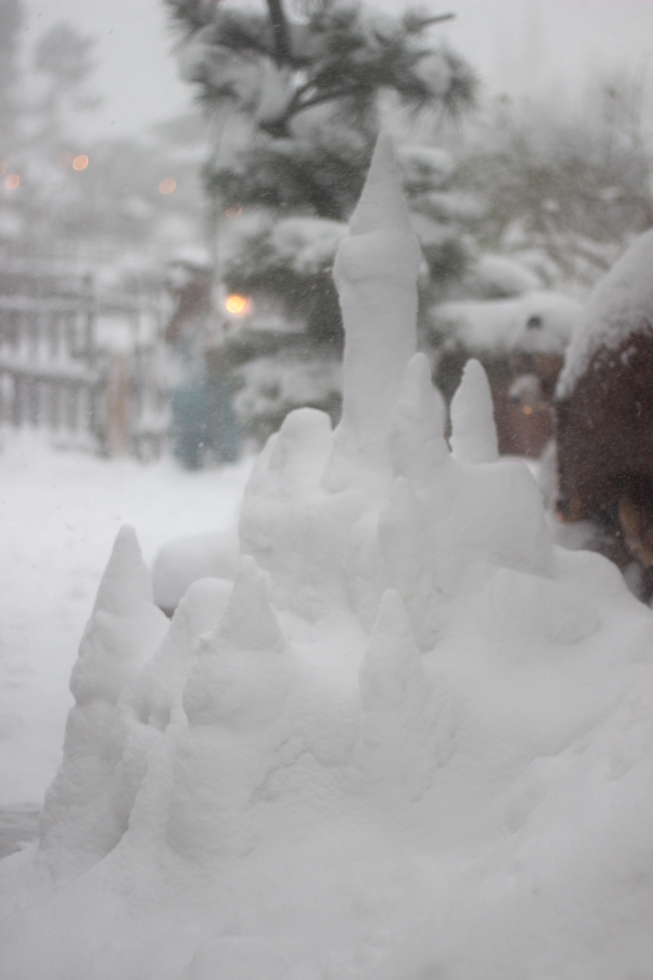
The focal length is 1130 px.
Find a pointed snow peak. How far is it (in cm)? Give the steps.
Pixel: (390, 657)
Edges: (383, 709), (398, 592)
Size in the image = sqrt((398 - 383)^2 + (709 - 592)^2) = 118 px
Actual size: about 15.4 cm
Depth = focal length * actual size / size in the image = 1130 * 15.4 / 118 = 147.5 cm
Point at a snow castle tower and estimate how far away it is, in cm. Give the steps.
Pixel: (375, 310)
Edges: (366, 463), (386, 136)
Size in the image = sqrt((386 - 366)^2 + (463 - 136)^2) = 328 px
Actual size: about 50.3 cm
Depth = focal length * actual size / size in the image = 1130 * 50.3 / 328 = 173.3 cm
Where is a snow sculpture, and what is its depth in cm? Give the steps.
Pixel: (104, 717)
Edges: (74, 870), (133, 532)
Size in the image = sqrt((133 - 74)^2 + (870 - 532)^2) = 343 px
Actual size: about 51.6 cm
Depth = focal length * actual size / size in the image = 1130 * 51.6 / 343 = 170.0 cm
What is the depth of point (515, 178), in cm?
201.4
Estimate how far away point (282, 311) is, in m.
1.989
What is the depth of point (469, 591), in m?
1.648
